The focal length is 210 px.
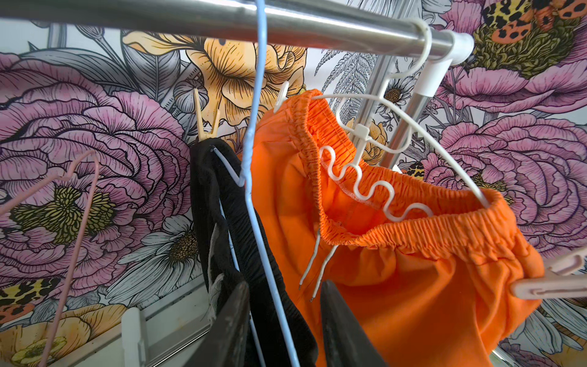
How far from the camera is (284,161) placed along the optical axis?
31.0cm

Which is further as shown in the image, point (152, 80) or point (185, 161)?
point (185, 161)

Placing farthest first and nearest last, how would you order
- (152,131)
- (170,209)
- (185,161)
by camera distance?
(170,209), (185,161), (152,131)

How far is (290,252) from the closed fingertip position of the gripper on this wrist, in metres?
0.31

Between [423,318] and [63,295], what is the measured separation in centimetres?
50.8

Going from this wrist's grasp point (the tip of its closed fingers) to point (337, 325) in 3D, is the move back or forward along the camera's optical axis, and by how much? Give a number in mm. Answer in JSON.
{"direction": "back", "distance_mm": 26}

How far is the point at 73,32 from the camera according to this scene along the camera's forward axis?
0.702ft

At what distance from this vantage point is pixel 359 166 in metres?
0.25

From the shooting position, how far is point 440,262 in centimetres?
18.8

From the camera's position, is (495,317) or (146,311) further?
(146,311)

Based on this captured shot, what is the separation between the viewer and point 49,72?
0.709 ft

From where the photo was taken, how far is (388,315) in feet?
0.76

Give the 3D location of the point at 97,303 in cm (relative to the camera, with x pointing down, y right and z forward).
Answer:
(22.8, -36.5, 39.6)

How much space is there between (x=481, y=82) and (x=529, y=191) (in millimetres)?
251

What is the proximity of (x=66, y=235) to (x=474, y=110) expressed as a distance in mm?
821

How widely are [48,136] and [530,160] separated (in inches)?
32.48

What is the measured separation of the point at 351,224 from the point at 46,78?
1.249ft

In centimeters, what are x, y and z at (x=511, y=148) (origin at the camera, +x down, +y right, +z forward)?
(-6.1, 49.9, 45.6)

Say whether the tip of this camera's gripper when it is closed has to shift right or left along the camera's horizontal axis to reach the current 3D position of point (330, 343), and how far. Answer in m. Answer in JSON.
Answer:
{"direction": "right", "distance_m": 0.017}

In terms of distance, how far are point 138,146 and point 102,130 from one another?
4.5 centimetres

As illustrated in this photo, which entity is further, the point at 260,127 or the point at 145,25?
the point at 260,127

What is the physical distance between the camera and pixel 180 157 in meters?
0.36

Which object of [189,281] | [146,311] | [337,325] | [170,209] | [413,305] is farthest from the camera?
[189,281]

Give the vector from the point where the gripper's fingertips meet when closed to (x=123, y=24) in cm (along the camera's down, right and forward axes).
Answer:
(-10.2, -5.9, -2.1)

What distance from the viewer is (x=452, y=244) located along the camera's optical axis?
0.18m

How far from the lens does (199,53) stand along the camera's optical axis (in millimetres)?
298

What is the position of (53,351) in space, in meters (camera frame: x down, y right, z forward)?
(0.306, -0.439, 0.386)
